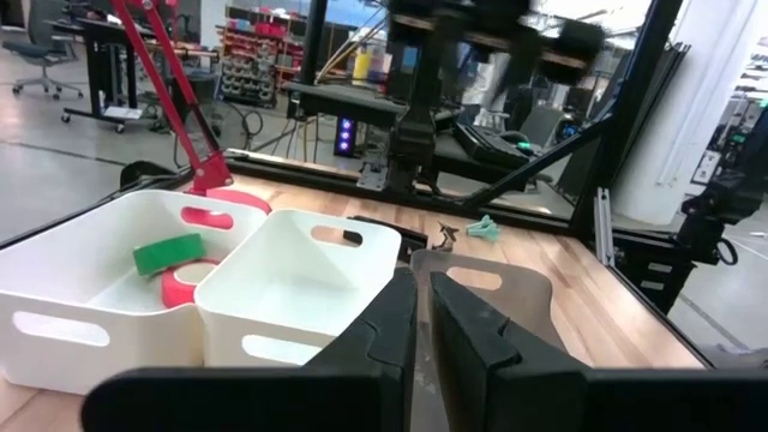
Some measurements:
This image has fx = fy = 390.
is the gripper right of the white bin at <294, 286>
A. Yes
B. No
A. Yes
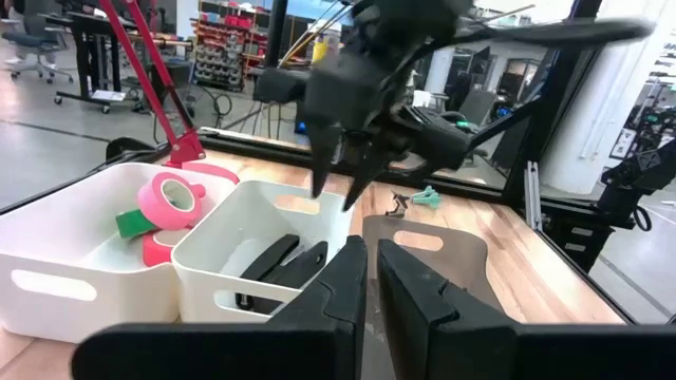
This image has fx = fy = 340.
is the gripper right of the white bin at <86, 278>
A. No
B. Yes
B. Yes
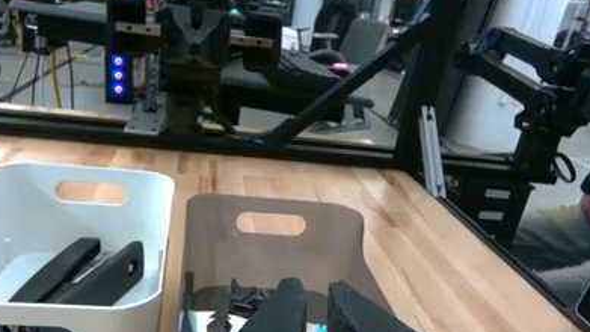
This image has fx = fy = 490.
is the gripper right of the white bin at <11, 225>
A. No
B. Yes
B. Yes
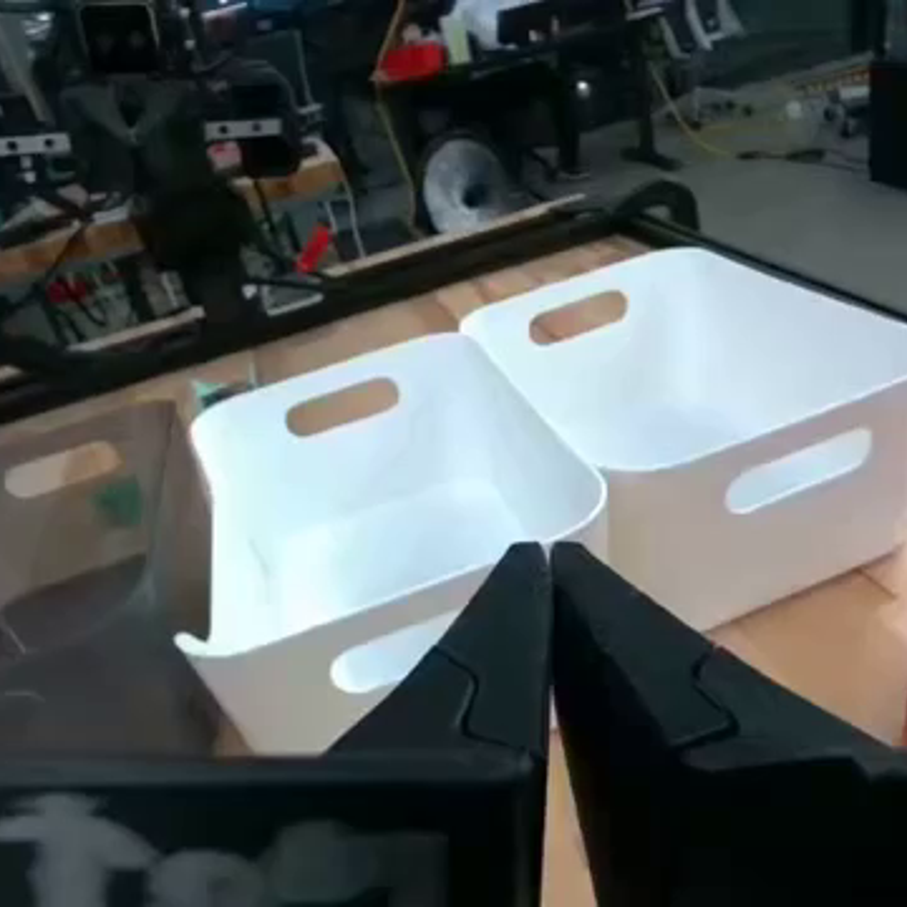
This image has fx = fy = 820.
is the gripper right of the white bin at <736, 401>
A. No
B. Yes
A. No
